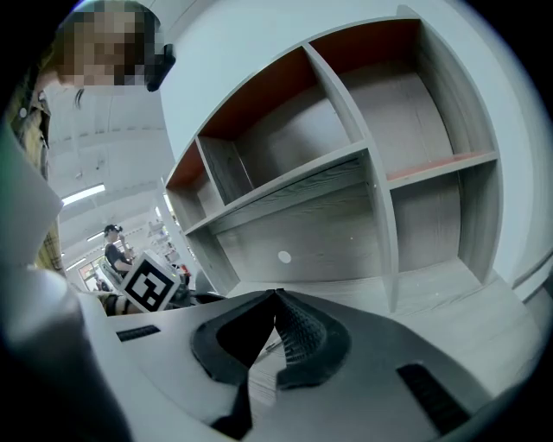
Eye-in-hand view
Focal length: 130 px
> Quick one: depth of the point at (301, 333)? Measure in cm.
approximately 7.0 centimeters
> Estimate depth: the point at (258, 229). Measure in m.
approximately 0.458 meters
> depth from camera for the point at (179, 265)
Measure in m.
approximately 3.274 meters
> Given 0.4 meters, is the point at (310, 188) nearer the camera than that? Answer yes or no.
yes
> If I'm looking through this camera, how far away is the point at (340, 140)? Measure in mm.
approximately 253 millimeters
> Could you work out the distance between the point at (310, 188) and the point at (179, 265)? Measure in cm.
approximately 441.7 centimeters
